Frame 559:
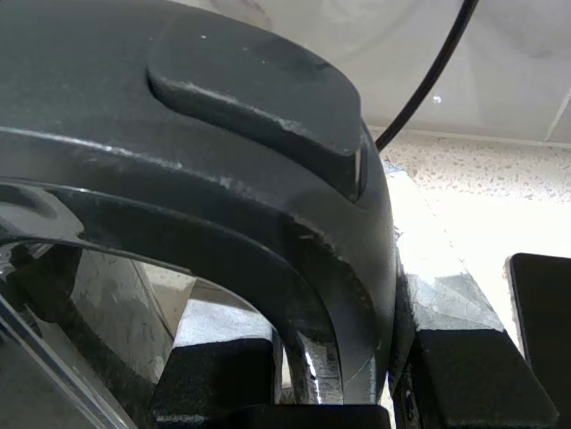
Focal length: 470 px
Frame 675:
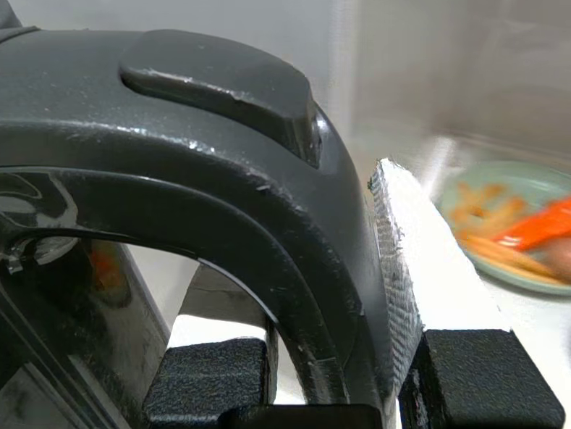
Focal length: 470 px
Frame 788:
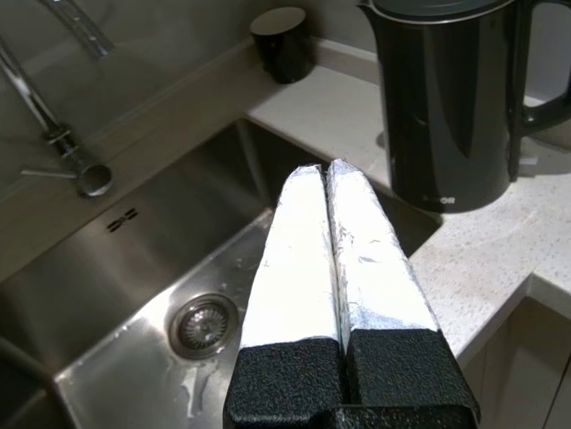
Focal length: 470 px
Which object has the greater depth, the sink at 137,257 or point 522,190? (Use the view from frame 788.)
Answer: the sink at 137,257
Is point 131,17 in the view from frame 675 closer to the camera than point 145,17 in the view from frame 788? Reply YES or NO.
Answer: YES
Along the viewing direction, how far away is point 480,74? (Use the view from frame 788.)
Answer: about 39.8 centimeters
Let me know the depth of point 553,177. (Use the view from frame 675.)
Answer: about 54.6 centimeters
